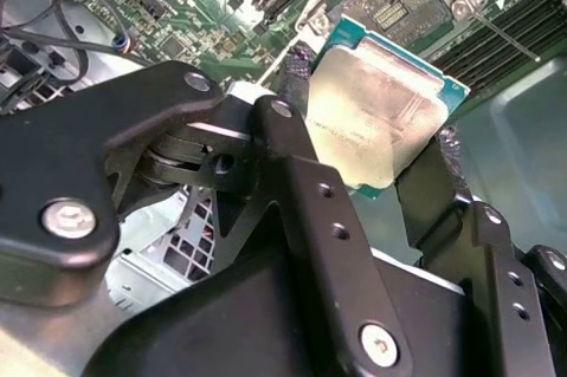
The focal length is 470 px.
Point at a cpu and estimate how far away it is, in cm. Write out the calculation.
Position in the image: (378, 102)
Endpoints: (310, 77), (423, 146)
Apparent size = √((423 − 310)² + (146 − 77)²) = 132 px
True size ≈ 4.2 cm
Depth = focal length × true size / apparent size = 470 × 4.2 / 132 = 15.0 cm
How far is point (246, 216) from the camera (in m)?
0.10
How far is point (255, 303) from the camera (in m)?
0.07
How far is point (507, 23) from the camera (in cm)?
28.7
